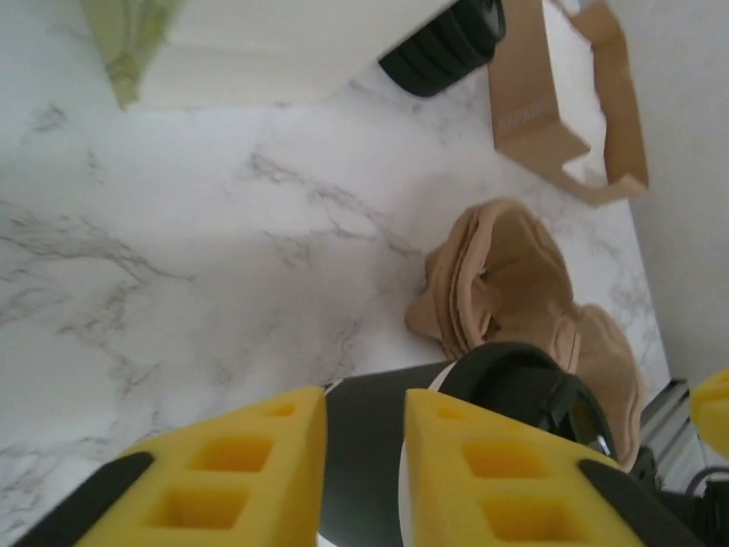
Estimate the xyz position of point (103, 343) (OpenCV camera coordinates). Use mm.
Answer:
(-95, 26, 162)

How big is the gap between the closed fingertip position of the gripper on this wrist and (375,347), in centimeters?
15.5

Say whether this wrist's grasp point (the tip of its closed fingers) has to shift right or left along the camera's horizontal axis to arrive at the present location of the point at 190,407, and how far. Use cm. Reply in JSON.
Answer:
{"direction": "left", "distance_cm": 7.0}

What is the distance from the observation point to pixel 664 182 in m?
0.619

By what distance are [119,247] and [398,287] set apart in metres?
0.153

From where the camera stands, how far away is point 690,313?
2.008ft

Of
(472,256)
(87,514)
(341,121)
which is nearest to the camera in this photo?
(87,514)

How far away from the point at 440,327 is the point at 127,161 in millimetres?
159

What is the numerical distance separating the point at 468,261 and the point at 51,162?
0.591ft

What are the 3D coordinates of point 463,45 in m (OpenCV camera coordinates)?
(0.061, -0.138, 0.271)

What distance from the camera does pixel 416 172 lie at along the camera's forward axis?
0.993 feet

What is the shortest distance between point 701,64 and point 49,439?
770 mm

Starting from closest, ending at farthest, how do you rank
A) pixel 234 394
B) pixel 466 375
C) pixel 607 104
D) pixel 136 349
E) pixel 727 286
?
1. pixel 466 375
2. pixel 136 349
3. pixel 234 394
4. pixel 607 104
5. pixel 727 286

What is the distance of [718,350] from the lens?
1.949ft

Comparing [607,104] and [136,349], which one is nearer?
[136,349]

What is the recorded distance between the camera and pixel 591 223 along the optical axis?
0.495 meters

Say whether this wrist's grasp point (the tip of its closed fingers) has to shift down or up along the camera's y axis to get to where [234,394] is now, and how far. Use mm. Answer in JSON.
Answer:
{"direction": "down", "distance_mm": 23}

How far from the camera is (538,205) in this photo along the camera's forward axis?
1.363ft

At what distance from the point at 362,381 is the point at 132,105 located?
0.145 m

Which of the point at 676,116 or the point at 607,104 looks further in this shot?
the point at 676,116

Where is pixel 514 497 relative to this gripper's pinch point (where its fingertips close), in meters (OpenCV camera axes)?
(0.019, 0.000, -0.037)

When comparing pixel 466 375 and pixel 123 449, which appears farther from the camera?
pixel 123 449

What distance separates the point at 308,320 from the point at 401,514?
119mm

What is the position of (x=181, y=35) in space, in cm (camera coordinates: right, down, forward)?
(-5.9, -7.7, 14.4)

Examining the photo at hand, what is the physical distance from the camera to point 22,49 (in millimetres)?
162

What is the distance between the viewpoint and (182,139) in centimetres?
19.7

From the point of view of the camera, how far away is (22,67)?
161 millimetres
